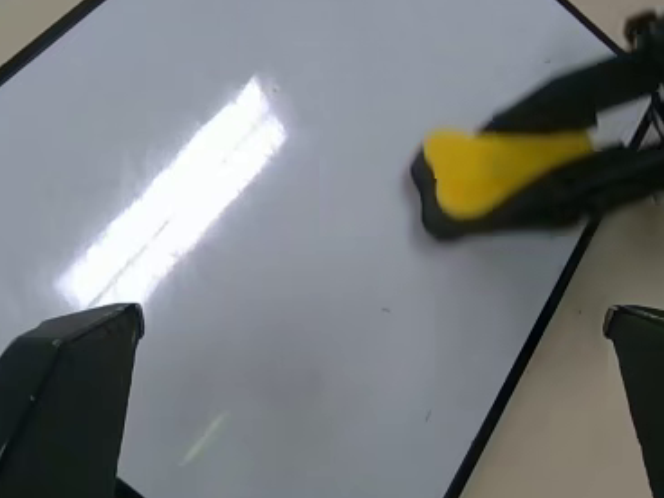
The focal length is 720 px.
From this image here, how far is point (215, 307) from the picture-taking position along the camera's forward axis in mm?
201

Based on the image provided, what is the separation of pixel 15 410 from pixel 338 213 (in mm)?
169

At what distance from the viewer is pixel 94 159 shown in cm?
19.9

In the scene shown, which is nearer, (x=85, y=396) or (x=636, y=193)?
(x=85, y=396)

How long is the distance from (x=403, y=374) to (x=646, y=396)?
0.128 m

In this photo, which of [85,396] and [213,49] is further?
[213,49]

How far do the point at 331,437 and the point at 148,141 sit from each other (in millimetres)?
102

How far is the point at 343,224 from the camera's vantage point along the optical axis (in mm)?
229

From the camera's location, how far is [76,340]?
0.256 feet

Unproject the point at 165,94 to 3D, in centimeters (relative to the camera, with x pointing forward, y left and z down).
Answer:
(21.7, 5.1, -4.7)

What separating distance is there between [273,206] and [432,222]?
52mm

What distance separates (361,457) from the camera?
0.207 metres

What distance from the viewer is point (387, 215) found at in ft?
0.775

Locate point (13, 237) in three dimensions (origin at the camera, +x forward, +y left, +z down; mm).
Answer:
(181, 82, -3)

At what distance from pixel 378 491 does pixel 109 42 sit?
0.159 metres

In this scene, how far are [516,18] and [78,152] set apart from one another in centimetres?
18.1

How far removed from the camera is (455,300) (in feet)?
0.775

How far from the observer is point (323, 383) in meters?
0.209

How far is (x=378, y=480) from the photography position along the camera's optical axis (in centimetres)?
20.7

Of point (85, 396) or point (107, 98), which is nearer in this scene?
point (85, 396)

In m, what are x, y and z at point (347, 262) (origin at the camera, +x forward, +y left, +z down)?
(0.225, -0.005, 0.004)
